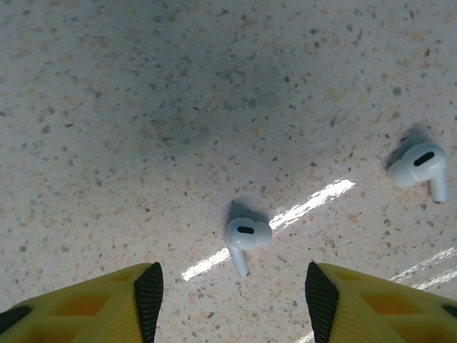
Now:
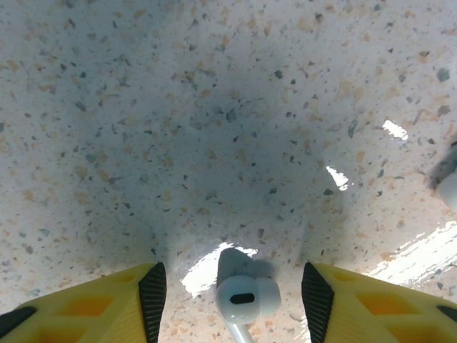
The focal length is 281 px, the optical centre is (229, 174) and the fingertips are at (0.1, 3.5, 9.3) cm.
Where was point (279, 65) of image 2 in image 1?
[288, 73]
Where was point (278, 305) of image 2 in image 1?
[270, 243]
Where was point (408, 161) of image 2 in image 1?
[370, 148]
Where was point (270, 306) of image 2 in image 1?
[264, 241]
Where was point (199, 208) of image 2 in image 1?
[222, 165]
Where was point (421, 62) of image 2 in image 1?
[382, 81]
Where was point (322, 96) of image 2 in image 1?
[314, 96]
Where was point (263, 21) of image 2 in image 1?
[280, 43]
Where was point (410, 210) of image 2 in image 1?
[370, 184]
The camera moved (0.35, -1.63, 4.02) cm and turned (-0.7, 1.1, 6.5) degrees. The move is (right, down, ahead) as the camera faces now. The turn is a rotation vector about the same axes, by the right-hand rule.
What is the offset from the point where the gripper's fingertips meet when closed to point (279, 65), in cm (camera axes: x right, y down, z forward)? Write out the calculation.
In image 1: (288, 73)
Lens distortion: small
With the camera's turn undone = (288, 73) rotated by (0.7, -1.1, -6.5) degrees = (271, 64)
Shift in x = 271 - 279 = -8 px, too small to triangulate
Depth by eye ≈ 7.9 cm
Right of the camera = (x - centre x) × depth / focal length = (279 - 229) × 7.9 / 281 = 1.4 cm
Down from the camera = (y - centre y) × depth / focal length = (65 - 174) × 7.9 / 281 = -3.1 cm
From the fingertips = (right, down, depth) - fingertips = (1.4, -3.1, 7.9) - (0.1, 3.5, 9.3) = (1.3, -6.6, -1.4) cm
Is that point where the fingertips would close? no
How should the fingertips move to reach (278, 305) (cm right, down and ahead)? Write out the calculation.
In image 1: (270, 243)
Lens distortion: small
With the camera's turn undone = (270, 243) rotated by (0.7, -1.1, -6.5) degrees = (272, 234)
Shift in y = 234 - 305 = -71 px
Pixels from centre = 234 - 174 = 60 px
Depth = (focal length × move down - pixels from centre × move ahead) / shift = (281 × (-1.63) - 60 × 4.02) / (-71) = (-458.03 - 241.2) / (-71) = -699.23 / (-71) = 9.8 cm
Right of the camera = (x - centre x) × depth / focal length = (278 - 229) × 9.8 / 281 = 1.7 cm
Down from the camera = (y - centre y) × depth / focal length = (305 - 174) × 9.8 / 281 = 4.6 cm
From the fingertips = (right, down, depth) - fingertips = (1.7, 4.6, 9.8) - (0.1, 3.5, 9.3) = (1.6, 1.1, 0.5) cm
Is that point where the fingertips would close? maybe
